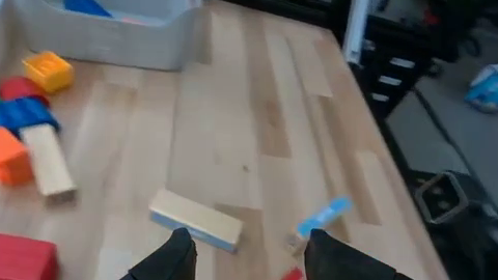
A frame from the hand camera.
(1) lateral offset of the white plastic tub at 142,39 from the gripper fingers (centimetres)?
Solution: 9.5 cm left
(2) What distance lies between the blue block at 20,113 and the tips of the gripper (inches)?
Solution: About 10.5 in
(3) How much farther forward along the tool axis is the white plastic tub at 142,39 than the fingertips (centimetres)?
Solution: About 30.8 cm
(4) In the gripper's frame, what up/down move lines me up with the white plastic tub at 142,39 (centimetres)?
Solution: 8.4 cm up
